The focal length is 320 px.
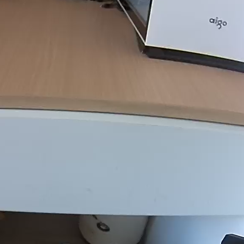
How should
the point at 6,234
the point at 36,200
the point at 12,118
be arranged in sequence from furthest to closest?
the point at 6,234 → the point at 36,200 → the point at 12,118

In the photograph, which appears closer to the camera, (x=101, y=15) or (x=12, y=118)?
(x=12, y=118)

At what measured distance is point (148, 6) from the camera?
1.539 ft

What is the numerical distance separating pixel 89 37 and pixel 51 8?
212 millimetres

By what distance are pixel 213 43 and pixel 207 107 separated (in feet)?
0.492

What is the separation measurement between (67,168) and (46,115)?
0.274 ft

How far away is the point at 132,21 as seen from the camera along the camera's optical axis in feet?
1.945

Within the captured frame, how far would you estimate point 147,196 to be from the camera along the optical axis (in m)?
0.452

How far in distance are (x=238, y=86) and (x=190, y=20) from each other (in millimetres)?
118

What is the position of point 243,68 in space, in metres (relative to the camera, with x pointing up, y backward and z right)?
(0.095, -0.522, 0.203)

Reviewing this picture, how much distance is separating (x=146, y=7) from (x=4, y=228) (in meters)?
0.911

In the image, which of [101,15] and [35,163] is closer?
[35,163]

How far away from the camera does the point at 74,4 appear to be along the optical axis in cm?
72.9

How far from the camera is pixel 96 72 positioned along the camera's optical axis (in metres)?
0.413

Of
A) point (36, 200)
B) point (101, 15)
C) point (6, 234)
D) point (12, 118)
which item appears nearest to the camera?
point (12, 118)

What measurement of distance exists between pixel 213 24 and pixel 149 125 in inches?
8.28

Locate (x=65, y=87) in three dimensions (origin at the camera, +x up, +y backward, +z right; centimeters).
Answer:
(3.9, -36.6, -6.2)

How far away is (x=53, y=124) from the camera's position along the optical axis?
14.38 inches

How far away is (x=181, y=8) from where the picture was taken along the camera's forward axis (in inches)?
17.82

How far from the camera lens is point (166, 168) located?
42.6 centimetres

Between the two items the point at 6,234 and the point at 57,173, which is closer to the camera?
the point at 57,173

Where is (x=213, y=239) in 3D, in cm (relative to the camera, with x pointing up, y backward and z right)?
(-23.2, -62.4, 19.3)

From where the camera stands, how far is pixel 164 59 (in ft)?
1.628
